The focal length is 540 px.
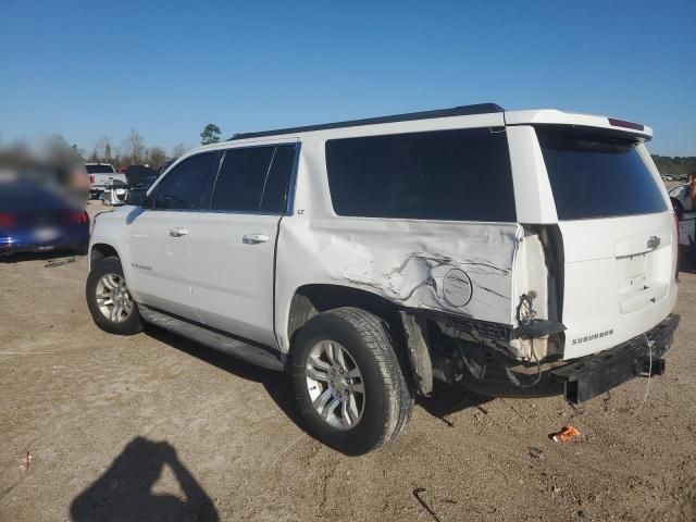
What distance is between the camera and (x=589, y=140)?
308 cm

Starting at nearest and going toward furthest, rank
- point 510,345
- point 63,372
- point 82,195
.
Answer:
point 510,345 < point 63,372 < point 82,195

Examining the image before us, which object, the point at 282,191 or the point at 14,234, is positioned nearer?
the point at 282,191

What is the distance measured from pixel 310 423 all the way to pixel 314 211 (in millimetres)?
1385

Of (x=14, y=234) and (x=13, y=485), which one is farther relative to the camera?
(x=14, y=234)

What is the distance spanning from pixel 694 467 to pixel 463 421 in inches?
54.7

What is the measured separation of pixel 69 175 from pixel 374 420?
22.0 ft

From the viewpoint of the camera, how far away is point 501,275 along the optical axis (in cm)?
258

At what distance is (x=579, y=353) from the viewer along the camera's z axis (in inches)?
109

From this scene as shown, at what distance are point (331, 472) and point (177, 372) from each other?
6.82 ft

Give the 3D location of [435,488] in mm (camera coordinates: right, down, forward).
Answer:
(490, 1276, 3043)

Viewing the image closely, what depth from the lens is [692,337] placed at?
5660mm

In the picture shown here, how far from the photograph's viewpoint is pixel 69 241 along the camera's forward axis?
10.2 metres

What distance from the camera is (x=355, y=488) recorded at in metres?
3.05

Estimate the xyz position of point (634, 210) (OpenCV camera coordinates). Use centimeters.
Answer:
(169, -30, 321)

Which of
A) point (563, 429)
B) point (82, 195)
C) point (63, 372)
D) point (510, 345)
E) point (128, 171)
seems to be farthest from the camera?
point (128, 171)

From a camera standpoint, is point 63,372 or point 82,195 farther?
point 82,195

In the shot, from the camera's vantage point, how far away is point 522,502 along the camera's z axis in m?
2.92

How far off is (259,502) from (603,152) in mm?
2778

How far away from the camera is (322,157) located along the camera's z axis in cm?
363

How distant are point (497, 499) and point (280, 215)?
7.23 ft

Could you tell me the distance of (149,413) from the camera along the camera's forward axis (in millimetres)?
3936

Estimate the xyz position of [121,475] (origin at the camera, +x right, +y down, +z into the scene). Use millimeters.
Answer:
(-1319, 1250, 3160)
